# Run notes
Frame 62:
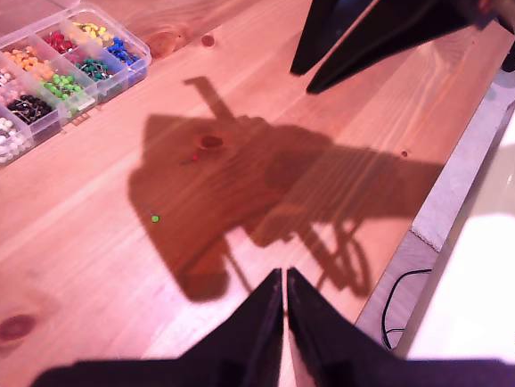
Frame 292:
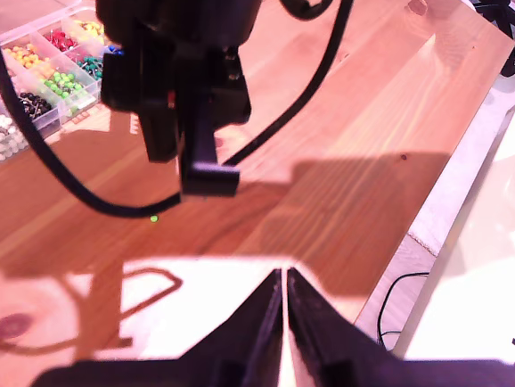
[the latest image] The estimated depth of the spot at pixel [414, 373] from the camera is 5.4cm.
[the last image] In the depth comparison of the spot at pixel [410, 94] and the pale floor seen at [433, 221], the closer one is the spot at pixel [410, 94].
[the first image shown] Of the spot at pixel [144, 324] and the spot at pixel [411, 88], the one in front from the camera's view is the spot at pixel [144, 324].
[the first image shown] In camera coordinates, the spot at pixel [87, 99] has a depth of 25.6cm.
